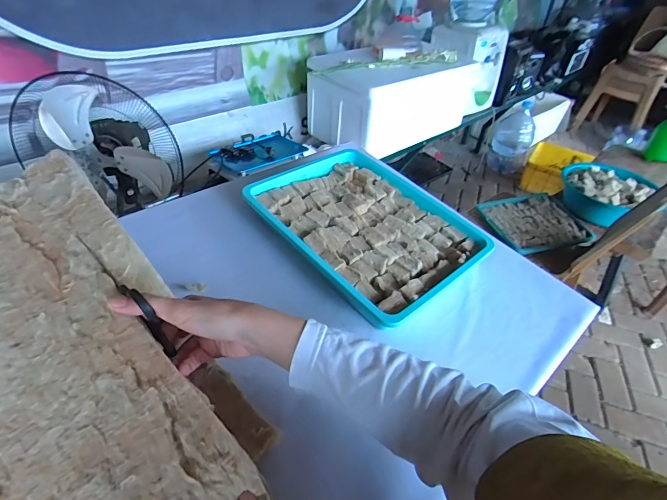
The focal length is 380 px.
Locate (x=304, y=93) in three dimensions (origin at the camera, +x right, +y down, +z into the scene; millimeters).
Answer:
(-138, -747, 1812)

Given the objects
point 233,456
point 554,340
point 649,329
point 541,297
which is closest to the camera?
point 233,456

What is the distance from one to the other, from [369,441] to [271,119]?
160.9 cm

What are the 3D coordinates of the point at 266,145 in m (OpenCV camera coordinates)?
(-0.261, -0.412, 1.498)

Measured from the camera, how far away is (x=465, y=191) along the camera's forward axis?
2285 millimetres

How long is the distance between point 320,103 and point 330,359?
1480 millimetres

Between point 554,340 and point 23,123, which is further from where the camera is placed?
point 23,123

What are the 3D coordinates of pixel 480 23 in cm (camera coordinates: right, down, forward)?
(72.5, -112.1, 186.1)

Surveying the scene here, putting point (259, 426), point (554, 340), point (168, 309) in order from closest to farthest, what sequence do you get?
point (168, 309) → point (259, 426) → point (554, 340)

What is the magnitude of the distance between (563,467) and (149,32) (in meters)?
1.610

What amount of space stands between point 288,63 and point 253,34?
0.683 feet

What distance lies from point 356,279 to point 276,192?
8.56 inches

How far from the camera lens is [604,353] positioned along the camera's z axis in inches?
58.99

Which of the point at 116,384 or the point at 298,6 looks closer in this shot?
the point at 116,384

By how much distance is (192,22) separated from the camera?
1398mm

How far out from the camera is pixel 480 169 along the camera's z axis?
243.6 cm

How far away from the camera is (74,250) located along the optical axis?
41.5cm

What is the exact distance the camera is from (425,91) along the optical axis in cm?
206.4

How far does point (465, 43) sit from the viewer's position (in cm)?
180.6

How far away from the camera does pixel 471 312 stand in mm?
558

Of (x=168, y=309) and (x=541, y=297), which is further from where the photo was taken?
(x=541, y=297)

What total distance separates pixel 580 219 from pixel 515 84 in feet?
3.563

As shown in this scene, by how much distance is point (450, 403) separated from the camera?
0.327 metres
